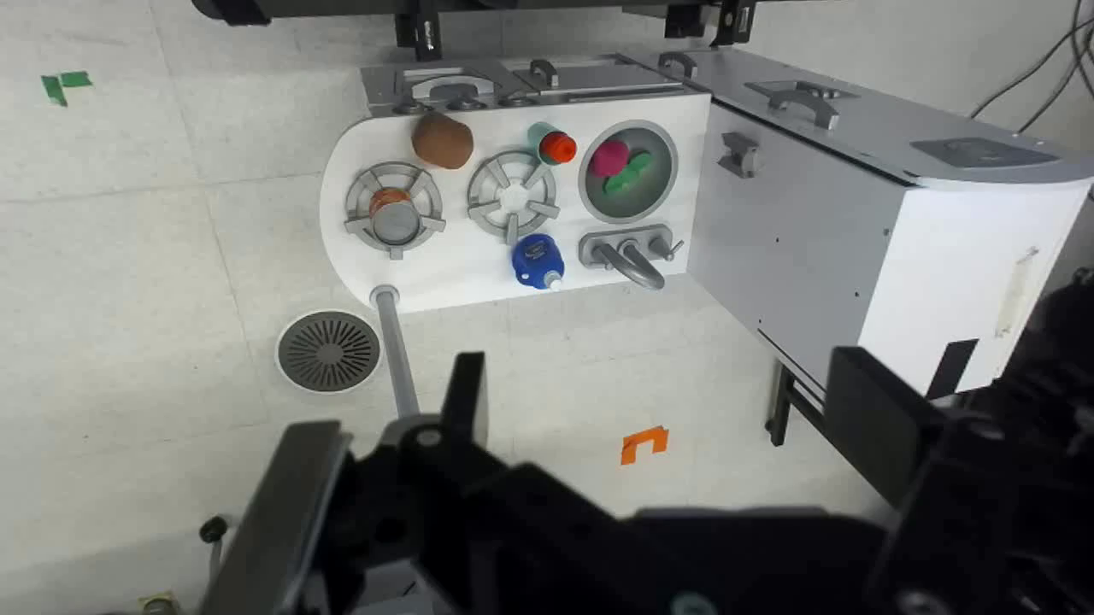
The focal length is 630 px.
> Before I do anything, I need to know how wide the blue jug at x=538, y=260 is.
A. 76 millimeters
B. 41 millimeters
A
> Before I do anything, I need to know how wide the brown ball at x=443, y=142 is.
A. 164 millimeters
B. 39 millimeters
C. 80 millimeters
C
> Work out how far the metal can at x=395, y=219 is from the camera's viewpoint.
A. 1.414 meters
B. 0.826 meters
B
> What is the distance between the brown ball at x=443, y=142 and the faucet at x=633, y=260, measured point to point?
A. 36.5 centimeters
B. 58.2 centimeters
A
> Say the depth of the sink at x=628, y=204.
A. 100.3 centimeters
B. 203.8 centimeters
A
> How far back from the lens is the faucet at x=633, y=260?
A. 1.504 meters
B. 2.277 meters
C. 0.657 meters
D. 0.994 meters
D
